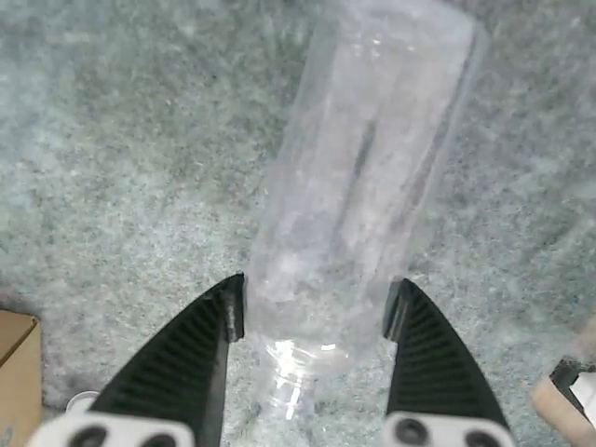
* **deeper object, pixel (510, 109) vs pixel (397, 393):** pixel (510, 109)
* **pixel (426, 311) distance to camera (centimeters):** 11.6
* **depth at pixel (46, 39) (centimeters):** 13.0
